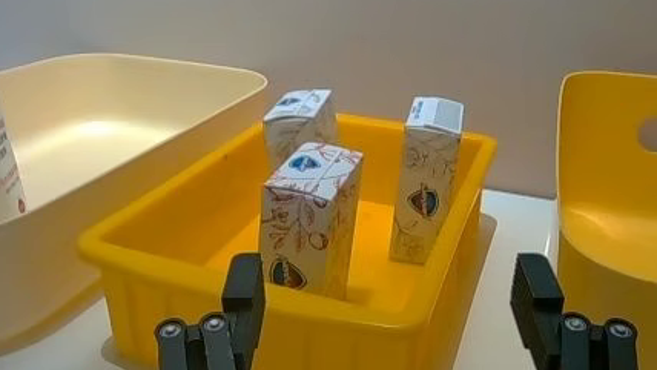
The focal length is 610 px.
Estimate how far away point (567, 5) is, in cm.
46.0
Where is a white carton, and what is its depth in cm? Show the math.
Pixel: (433, 128)
Edge pixels: (416, 263), (437, 98)
Size in the image = sqrt((437 - 416)**2 + (263 - 98)**2) = 166 px
True size ~ 11.1 cm
Depth = focal length * true size / size in the image = 610 * 11.1 / 166 = 40.8 cm
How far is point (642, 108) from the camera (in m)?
0.45
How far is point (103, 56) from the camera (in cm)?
62.7
